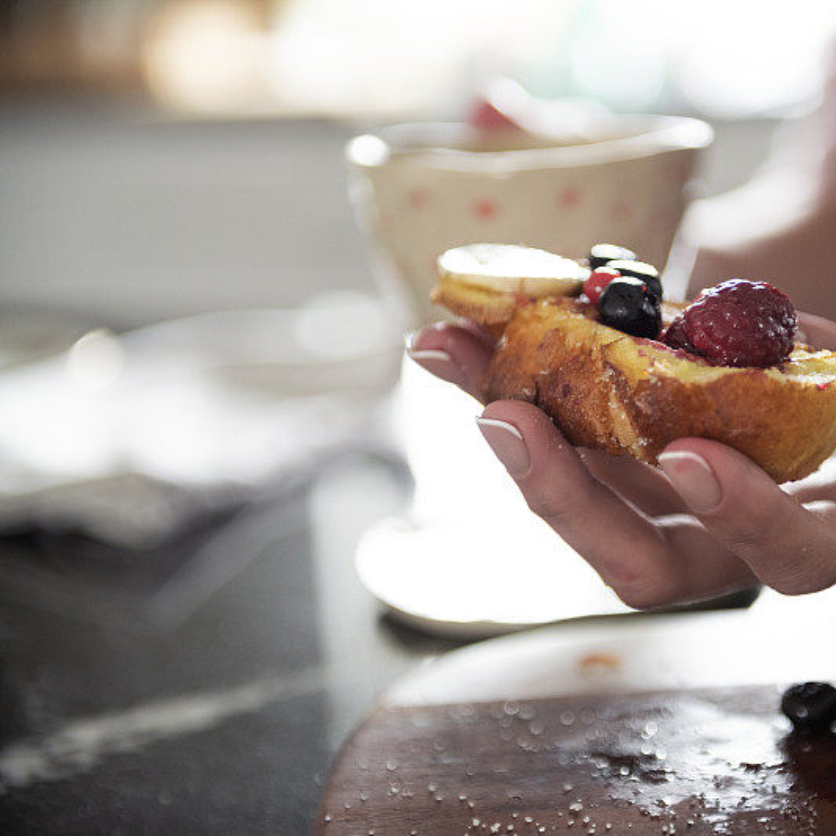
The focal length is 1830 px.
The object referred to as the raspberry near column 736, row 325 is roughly 2.7 cm long.
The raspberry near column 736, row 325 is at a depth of 37.9 cm.
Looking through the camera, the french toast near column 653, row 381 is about 38.4 cm away.
